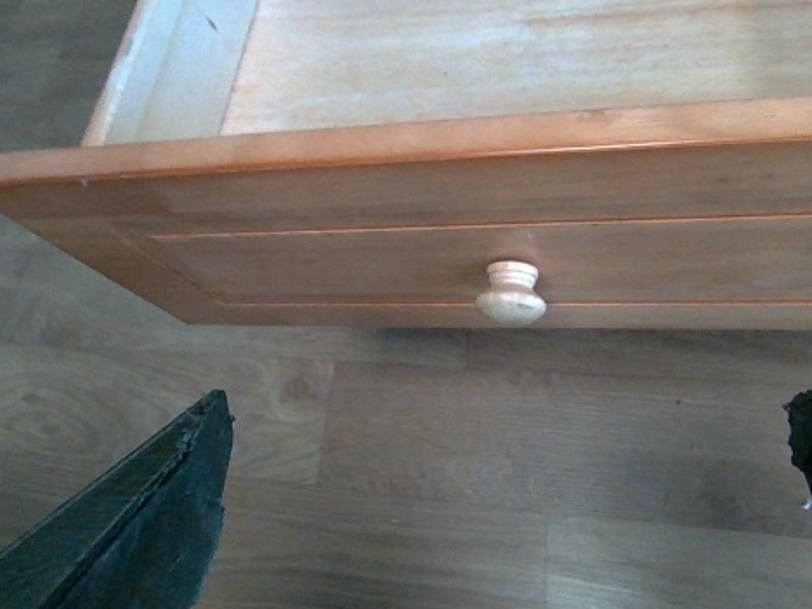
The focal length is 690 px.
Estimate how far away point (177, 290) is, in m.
0.316
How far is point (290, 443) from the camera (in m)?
0.607
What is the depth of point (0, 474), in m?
0.673
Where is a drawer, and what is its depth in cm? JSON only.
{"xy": [668, 70], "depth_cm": 31.6}
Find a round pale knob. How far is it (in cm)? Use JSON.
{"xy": [509, 304], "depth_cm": 23.9}
